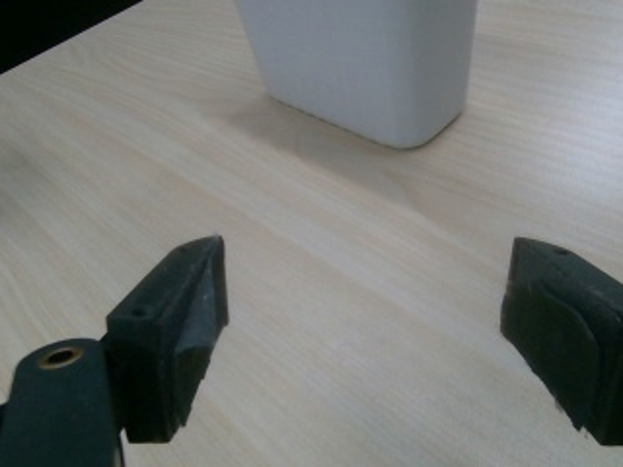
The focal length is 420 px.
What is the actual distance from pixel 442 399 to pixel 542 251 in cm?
9.6

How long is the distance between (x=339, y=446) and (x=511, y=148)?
182 millimetres

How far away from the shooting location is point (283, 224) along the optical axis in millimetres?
233

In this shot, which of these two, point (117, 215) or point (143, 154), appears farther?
point (143, 154)

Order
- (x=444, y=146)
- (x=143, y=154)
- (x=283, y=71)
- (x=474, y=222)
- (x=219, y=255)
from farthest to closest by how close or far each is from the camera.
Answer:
(x=143, y=154)
(x=283, y=71)
(x=444, y=146)
(x=474, y=222)
(x=219, y=255)

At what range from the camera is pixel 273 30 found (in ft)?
0.82

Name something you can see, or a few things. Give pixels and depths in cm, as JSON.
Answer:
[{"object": "container", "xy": [366, 67], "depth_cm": 21.7}]

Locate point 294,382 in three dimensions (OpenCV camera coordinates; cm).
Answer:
(-0.7, 6.2, 17.6)

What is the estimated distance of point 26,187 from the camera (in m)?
0.30

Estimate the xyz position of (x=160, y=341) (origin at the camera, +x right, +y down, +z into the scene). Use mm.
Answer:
(-23, 17, 66)

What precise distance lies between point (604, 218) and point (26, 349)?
28.9 centimetres

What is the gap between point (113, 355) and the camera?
0.07 m

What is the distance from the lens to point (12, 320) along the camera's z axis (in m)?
0.23

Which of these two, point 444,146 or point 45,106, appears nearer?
point 444,146

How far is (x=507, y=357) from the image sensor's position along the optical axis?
0.540 feet

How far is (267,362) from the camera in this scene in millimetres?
184

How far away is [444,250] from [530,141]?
9.3cm

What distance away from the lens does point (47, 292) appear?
23.6 cm
